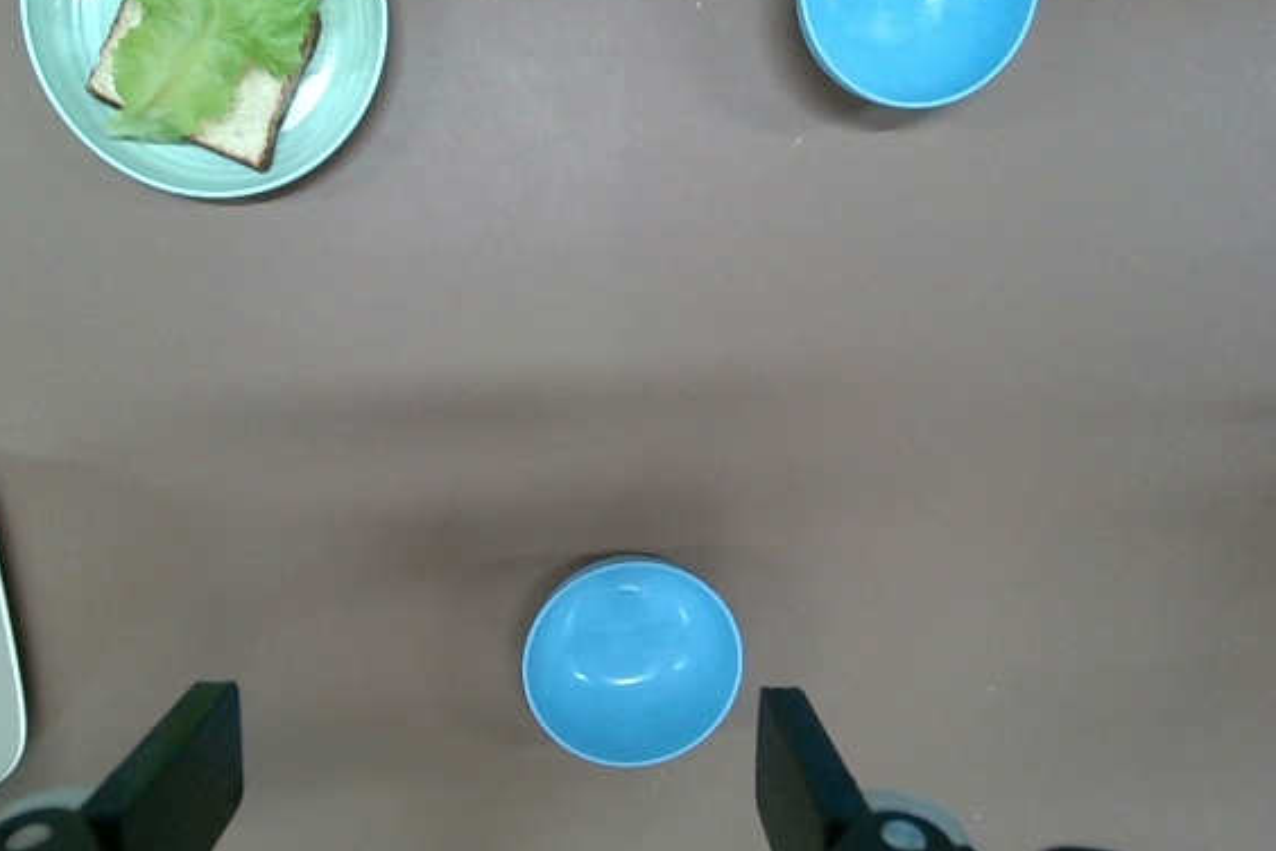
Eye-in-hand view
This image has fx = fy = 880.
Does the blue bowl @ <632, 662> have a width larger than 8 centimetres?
Yes
